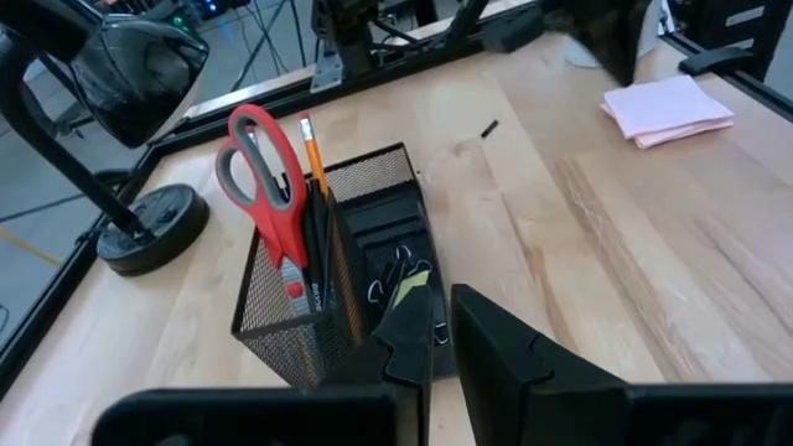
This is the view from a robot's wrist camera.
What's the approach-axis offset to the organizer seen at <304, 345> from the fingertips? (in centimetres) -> 8.1 centimetres
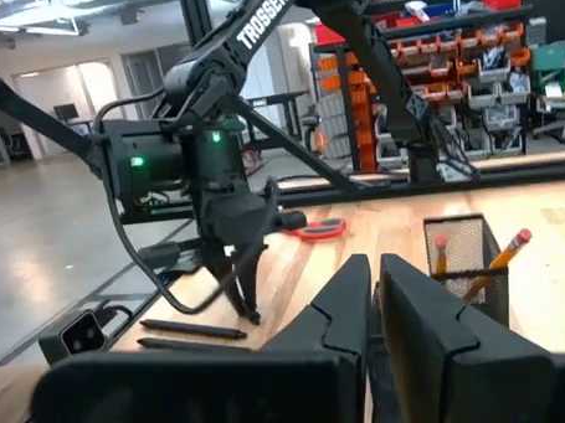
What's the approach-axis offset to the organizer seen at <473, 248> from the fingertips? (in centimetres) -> 21.5 centimetres
